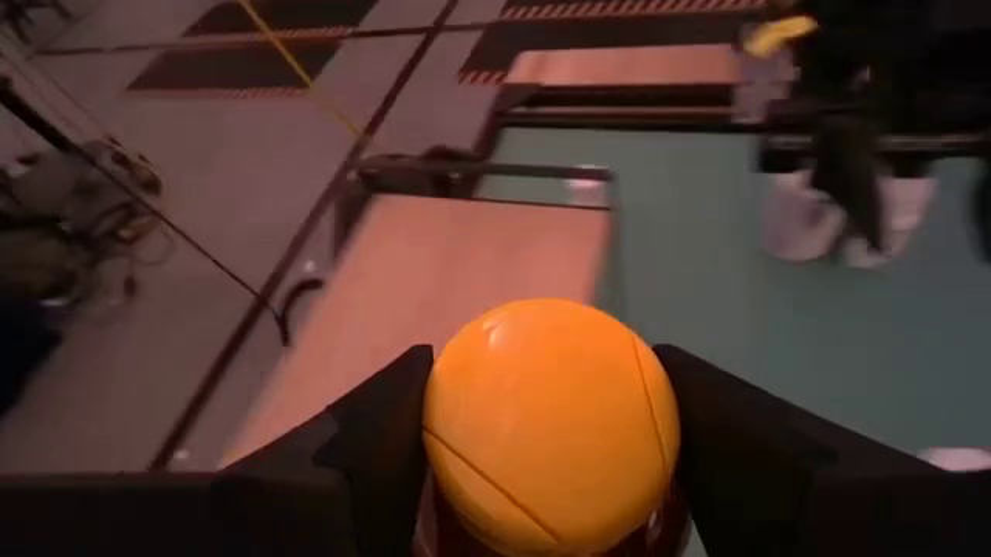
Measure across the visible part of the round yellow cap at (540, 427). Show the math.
Real size ≈ 4.4 cm
Edge pixels: (425, 427), (678, 427)
Size in pixels = 678 − 425 = 253 px
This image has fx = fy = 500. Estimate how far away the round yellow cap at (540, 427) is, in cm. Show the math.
Distance from the camera = focal length × real size ÷ size in pixels = 500 × 4.4 ÷ 253 = 8.7 cm
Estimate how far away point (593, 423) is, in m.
0.08
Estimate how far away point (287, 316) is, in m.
1.44
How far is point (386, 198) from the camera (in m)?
0.43
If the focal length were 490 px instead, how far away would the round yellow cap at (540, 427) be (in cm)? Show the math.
Distance from the camera = focal length × real size ÷ size in pixels = 490 × 4.4 ÷ 253 = 8.5 cm
